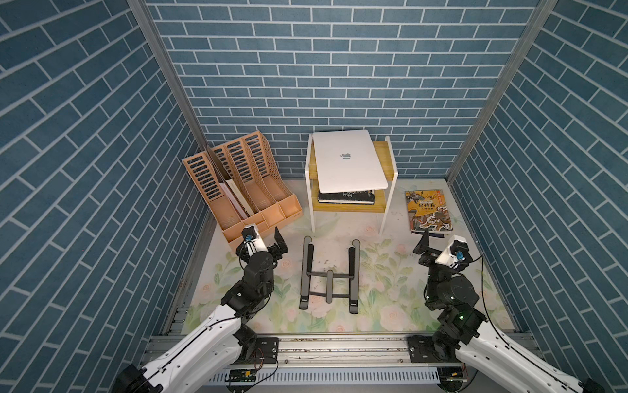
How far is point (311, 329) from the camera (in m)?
0.793
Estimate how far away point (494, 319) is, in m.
0.815
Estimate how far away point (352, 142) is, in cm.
87.3
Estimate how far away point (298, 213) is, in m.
1.050
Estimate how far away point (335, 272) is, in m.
0.916
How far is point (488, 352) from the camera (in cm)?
53.5
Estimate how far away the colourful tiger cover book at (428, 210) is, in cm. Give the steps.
Real size ≈ 17.5 cm
Opposite edges: (409, 212), (448, 209)
Size in the image = √((448 − 409)² + (212 − 209)²) = 39 px
Focal length ≈ 240 px
Distance = focal length × real size / size in the image = 240 × 17.5 / 39 = 107.7 cm
